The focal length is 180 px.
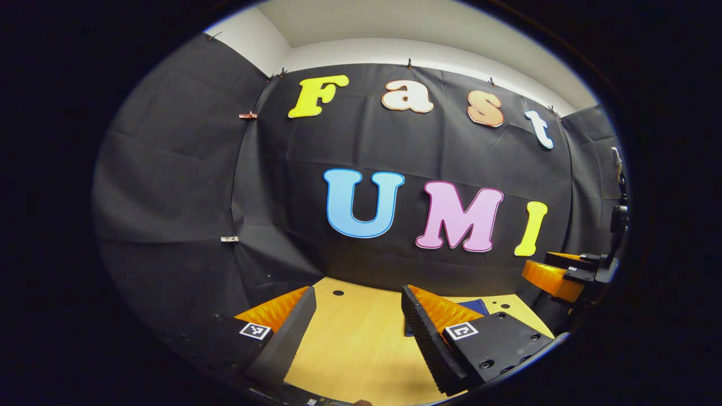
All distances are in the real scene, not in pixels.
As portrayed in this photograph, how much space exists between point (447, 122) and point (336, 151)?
21.48 inches

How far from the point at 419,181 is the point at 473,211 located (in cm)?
27.5

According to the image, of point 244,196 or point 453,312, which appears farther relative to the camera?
point 244,196

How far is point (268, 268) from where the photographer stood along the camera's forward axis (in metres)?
0.847

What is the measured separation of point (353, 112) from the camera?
0.780 meters

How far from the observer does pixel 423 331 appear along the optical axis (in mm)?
75

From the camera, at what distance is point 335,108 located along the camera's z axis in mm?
798

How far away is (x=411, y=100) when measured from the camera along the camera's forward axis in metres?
0.720

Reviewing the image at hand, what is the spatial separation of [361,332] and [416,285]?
38.7 cm

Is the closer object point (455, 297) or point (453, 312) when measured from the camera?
point (453, 312)

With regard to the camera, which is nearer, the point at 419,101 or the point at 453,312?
the point at 453,312

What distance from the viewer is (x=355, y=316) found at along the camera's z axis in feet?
2.043

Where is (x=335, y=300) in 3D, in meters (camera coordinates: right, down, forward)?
(-0.116, 0.498, 0.731)

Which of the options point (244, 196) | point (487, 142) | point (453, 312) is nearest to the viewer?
point (453, 312)

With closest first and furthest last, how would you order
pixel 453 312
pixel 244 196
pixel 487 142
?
pixel 453 312 < pixel 487 142 < pixel 244 196

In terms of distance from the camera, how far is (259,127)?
836mm

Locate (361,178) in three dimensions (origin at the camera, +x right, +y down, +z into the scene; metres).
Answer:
(0.007, -0.137, 0.765)

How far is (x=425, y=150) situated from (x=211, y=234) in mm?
1071

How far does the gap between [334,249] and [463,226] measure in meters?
0.604

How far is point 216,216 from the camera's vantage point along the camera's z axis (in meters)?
0.671

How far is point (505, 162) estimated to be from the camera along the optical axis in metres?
0.615

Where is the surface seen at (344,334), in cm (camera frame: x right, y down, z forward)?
(-5.7, 52.3, 49.4)

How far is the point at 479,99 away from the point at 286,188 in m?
1.157
